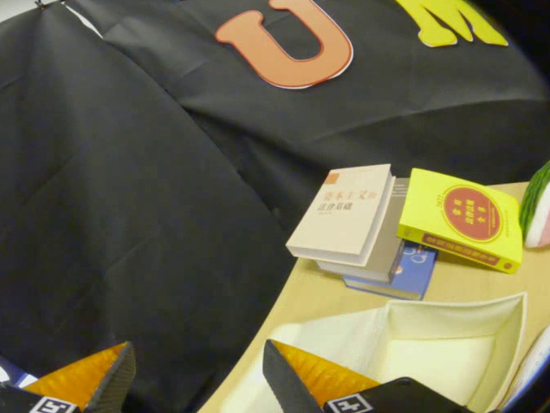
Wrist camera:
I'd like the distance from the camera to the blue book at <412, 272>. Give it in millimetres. Approximately 415 mm.
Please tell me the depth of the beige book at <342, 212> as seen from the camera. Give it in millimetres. Around 527 mm.
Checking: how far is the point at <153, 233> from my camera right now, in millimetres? I'd say 711 mm.
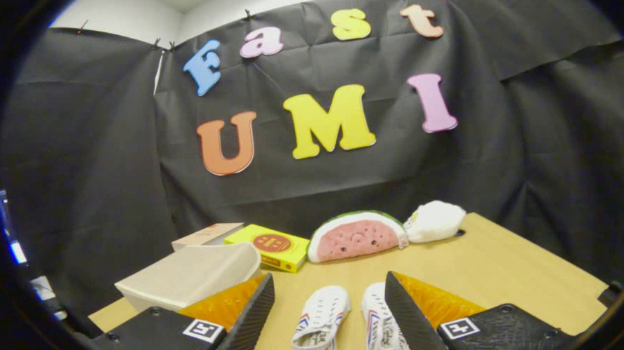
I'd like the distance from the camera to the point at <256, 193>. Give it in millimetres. Approximately 995 mm.
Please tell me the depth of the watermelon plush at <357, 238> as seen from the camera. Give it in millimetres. Around 592 mm.
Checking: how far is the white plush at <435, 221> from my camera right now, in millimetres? I'd say 549 mm.
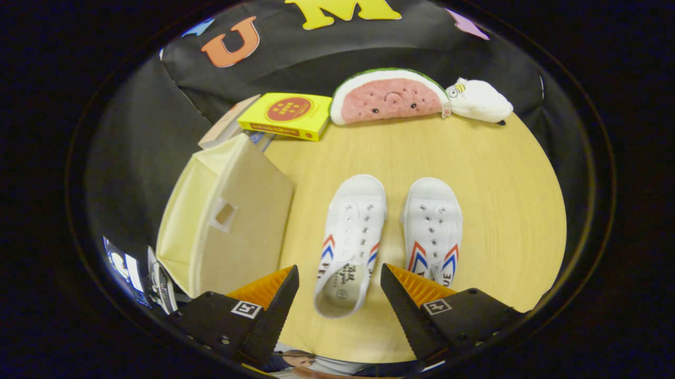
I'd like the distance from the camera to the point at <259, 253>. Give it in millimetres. Approximately 231 mm.
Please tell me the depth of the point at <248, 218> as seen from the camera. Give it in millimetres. Around 224 mm.
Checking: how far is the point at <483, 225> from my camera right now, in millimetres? I'd say 205 mm.
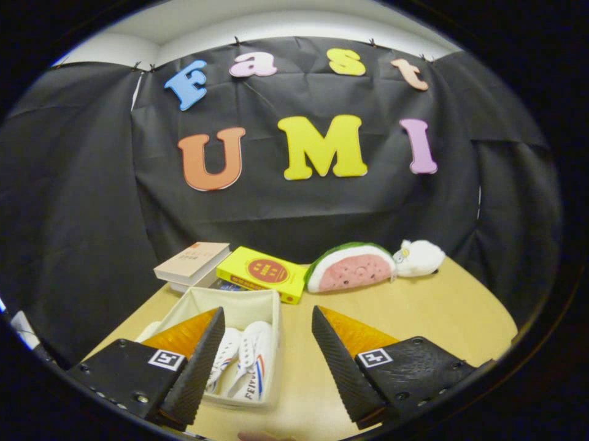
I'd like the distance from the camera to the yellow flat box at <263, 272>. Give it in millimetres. Approximately 550 mm.
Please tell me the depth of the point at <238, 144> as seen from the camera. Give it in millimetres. Around 776 mm.
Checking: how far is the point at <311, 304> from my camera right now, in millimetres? I'd say 498 mm.
